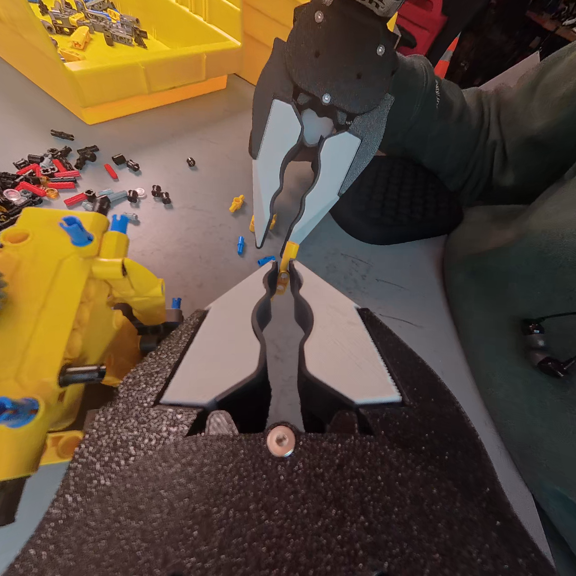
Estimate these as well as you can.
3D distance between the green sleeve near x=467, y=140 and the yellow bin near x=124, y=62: 0.36 m
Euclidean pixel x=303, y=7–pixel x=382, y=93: 0.07 m
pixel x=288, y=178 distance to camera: 0.27 m
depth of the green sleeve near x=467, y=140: 0.28 m
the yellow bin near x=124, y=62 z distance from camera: 0.21 m
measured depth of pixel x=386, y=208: 0.26 m
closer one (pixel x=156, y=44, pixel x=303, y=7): Pixel x=303, y=7
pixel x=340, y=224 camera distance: 0.25 m
